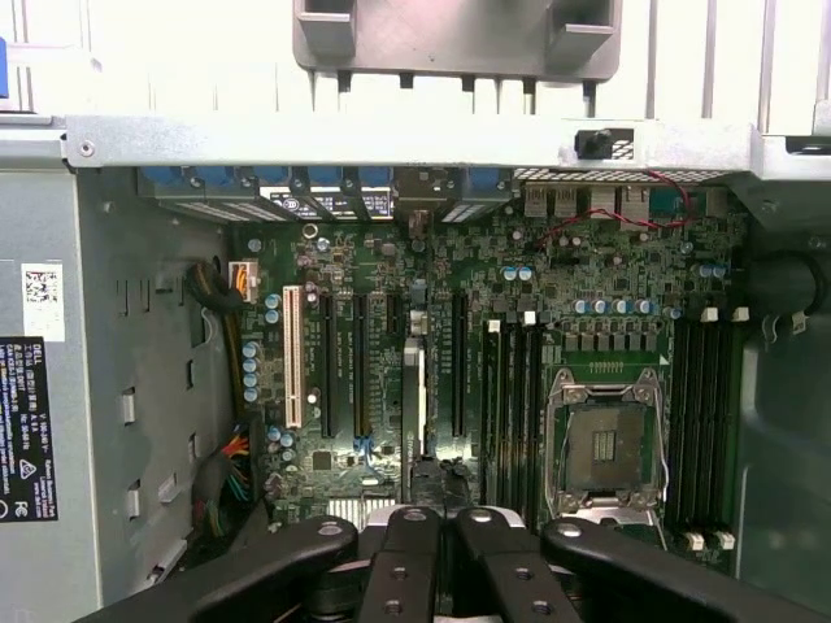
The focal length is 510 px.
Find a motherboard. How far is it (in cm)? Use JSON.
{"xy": [538, 347], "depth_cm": 32.0}
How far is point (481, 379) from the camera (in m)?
0.324
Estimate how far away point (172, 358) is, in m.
0.240
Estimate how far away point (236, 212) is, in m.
0.249
